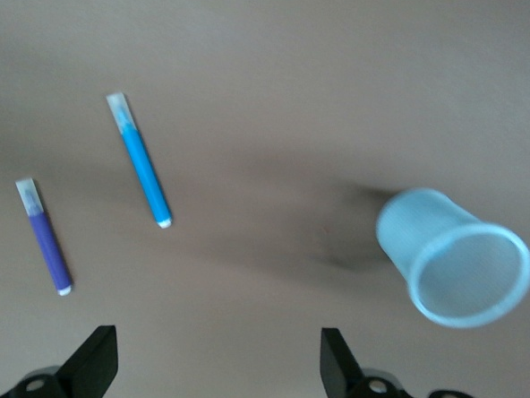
1. Of the purple marker at pixel (45,237) and the blue marker at pixel (140,162), which would the gripper's fingertips have to travel a shorter distance to reach?
blue marker
2. Looking at the picture, would you say the blue cup is left or right of the purple marker at pixel (45,237)?
right
3. Assuming the blue marker at pixel (140,162) stays put, should the blue cup be carried down or up in the picture to reach it?
up
